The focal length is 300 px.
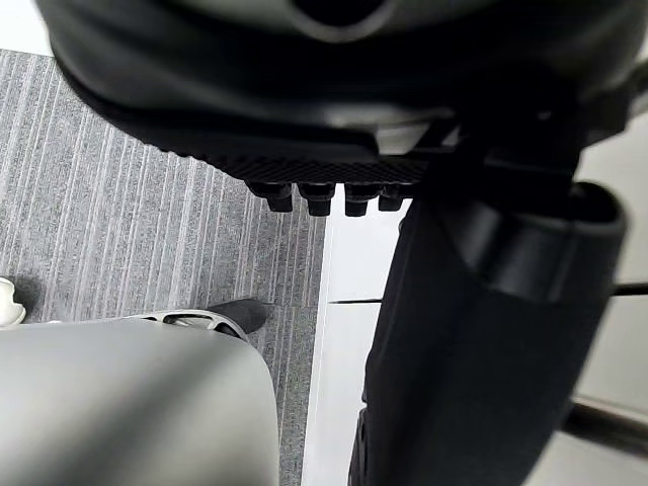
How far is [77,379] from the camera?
0.318ft

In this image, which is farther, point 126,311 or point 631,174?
point 126,311

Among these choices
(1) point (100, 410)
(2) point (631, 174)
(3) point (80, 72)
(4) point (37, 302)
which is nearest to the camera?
(3) point (80, 72)

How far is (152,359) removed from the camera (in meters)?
0.118

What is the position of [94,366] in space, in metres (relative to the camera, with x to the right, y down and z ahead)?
(-0.085, 0.038, 0.105)

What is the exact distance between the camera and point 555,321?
0.045 meters

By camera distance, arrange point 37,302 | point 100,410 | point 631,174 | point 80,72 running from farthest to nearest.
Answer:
point 37,302
point 631,174
point 100,410
point 80,72

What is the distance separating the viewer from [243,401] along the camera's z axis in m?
0.119

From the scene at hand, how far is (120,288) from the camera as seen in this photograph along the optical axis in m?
0.549

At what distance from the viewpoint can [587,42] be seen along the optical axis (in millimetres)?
40

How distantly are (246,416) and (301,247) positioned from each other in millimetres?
518

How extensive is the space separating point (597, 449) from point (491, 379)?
78 millimetres

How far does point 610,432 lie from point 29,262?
2.472 feet

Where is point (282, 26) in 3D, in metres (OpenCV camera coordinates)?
(-0.007, -0.030, 0.039)

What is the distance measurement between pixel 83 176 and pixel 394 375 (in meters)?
0.709

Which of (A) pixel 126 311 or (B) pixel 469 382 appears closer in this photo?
(B) pixel 469 382

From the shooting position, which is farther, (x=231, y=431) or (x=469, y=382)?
(x=231, y=431)

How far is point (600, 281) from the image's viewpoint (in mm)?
44

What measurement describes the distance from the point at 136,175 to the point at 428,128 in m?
0.669

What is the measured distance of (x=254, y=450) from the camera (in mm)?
107

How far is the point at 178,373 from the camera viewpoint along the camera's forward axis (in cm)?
11.6

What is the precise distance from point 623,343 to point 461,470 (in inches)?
3.60

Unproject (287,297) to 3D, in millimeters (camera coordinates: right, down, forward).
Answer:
(-102, 80, 608)
